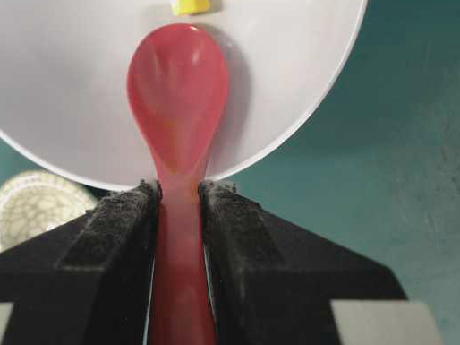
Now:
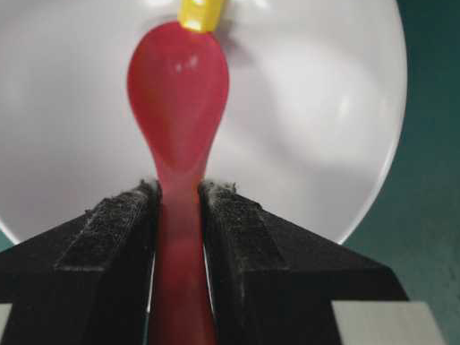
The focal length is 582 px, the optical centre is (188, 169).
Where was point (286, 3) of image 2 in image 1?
out of view
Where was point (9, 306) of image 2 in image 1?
on the gripper
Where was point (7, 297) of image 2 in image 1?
on the gripper
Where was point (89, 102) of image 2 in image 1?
out of view
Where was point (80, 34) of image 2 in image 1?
out of view
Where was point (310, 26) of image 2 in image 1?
out of view
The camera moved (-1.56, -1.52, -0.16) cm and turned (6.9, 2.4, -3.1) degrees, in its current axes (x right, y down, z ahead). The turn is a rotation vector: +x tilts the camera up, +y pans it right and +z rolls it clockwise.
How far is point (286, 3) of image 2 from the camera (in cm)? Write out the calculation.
In image 1: out of view, so can't triangulate
Depth ≈ 21.6 cm
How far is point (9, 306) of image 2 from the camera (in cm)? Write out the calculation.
In image 1: it moves with the camera, so can't triangulate
Depth ≈ 7.8 cm
